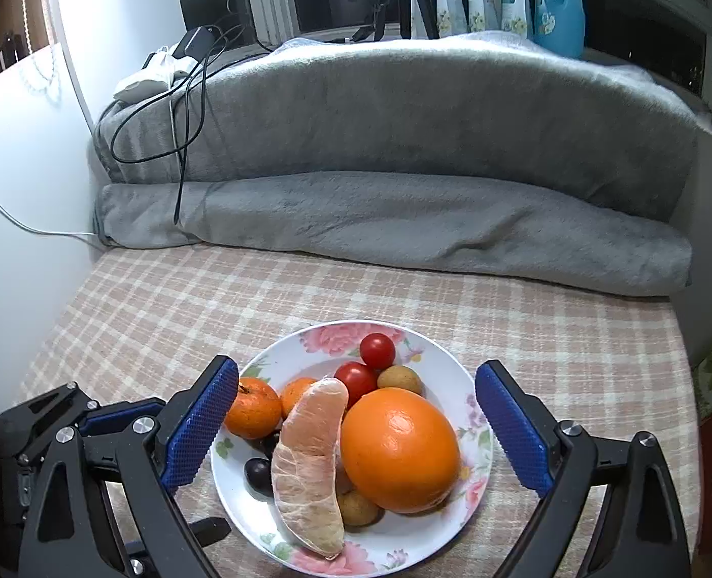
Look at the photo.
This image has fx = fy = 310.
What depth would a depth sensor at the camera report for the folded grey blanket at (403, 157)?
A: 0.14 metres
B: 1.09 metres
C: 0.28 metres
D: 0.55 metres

C

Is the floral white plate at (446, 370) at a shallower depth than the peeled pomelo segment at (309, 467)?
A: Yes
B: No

B

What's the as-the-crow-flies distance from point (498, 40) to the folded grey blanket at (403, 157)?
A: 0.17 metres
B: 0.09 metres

A

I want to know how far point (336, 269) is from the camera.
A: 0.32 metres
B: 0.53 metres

A

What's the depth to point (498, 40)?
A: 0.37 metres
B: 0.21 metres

B

